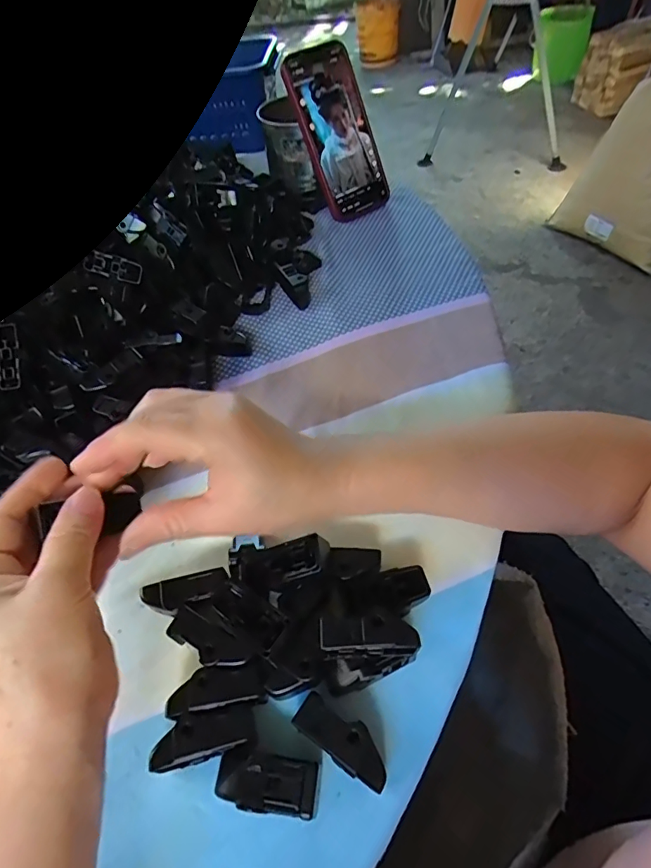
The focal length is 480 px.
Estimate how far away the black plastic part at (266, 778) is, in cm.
22.6
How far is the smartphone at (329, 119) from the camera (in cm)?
51.5
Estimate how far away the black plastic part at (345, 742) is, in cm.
23.1
